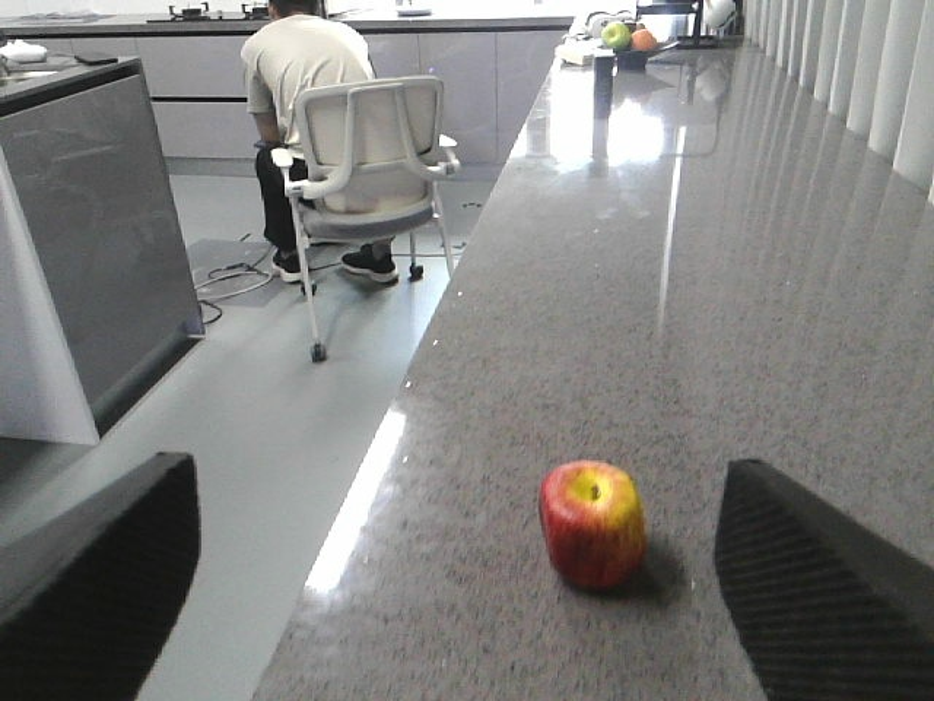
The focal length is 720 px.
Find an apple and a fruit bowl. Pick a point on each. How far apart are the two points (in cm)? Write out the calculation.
Apple: pixel (591, 523), depth ~ 43.8 cm
Fruit bowl: pixel (631, 35), depth ~ 217.9 cm
Difference across the image ~ 108.5 cm
Depth difference = 217.9 - 43.8 = 174.1 cm
Straight-line distance = sqrt(difference across the image**2 + depth difference**2) = sqrt(108.5**2 + 174.1**2) = 205.1 cm
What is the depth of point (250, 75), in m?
2.517
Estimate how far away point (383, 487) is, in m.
0.568
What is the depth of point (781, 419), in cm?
62.3
